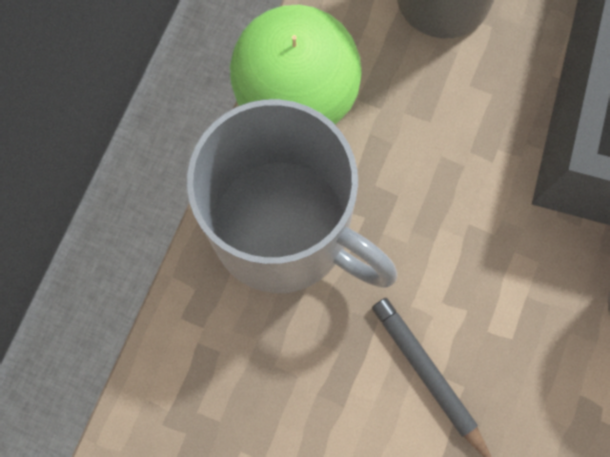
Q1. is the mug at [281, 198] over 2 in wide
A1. yes

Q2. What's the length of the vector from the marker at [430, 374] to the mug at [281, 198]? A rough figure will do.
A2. 6 in

